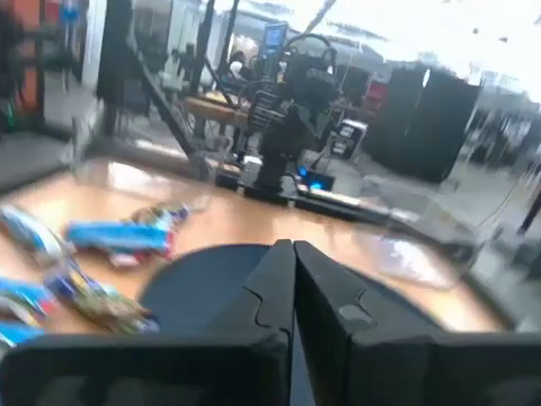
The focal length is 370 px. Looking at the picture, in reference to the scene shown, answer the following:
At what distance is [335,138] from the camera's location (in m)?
0.60

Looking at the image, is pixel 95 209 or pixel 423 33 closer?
pixel 95 209

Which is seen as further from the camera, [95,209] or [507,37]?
[507,37]

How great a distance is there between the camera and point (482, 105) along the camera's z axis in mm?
4305

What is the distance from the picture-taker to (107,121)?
727 mm

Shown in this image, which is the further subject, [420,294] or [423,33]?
[423,33]

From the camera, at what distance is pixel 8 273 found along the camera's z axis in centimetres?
34.7

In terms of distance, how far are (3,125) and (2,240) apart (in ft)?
1.67

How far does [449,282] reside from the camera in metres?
0.58

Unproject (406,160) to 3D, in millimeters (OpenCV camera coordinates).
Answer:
(1746, -545, 4712)

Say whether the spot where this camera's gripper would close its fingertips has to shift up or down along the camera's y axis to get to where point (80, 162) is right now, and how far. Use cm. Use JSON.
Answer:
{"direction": "up", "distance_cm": 9.3}

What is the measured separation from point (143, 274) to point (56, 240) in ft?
0.32

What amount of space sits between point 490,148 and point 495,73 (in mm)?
851

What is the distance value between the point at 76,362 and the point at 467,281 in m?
0.69

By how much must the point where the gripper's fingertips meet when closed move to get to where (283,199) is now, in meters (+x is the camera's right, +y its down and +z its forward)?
(0.019, -0.027, 0.651)

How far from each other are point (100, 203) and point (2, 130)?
42.0 cm

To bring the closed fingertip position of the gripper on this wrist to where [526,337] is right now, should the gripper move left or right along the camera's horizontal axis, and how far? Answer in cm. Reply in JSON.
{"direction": "right", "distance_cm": 1.7}

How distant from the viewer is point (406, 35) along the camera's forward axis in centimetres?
432.5

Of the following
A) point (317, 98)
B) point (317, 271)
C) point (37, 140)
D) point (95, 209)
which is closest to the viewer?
point (317, 271)

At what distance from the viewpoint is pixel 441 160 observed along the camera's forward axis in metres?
4.66

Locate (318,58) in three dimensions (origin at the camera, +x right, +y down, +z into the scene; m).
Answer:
(0.078, -0.236, 0.591)

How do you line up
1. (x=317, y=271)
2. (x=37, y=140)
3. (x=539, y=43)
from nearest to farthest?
(x=317, y=271) < (x=37, y=140) < (x=539, y=43)

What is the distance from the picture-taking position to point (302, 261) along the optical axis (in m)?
0.09

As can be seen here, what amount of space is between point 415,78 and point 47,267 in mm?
4805

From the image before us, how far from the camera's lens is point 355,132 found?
2.016ft

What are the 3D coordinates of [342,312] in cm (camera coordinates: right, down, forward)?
(1.3, 2.0, 6.7)

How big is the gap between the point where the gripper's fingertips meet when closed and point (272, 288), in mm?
38
